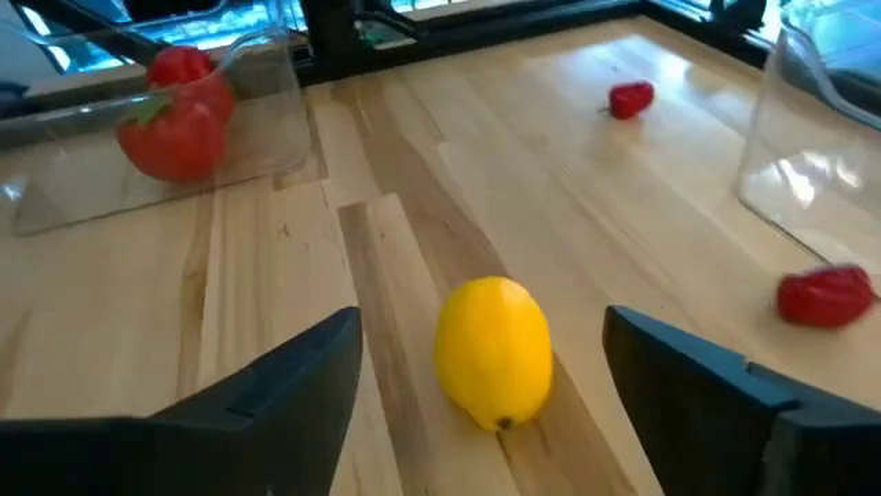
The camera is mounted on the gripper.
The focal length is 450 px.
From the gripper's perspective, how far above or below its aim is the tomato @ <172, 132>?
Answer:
up 2.3 cm
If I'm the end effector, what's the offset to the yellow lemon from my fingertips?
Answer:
right 0.7 cm, down 4.5 cm and forward 5.6 cm
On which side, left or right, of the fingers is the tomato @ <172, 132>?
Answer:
left
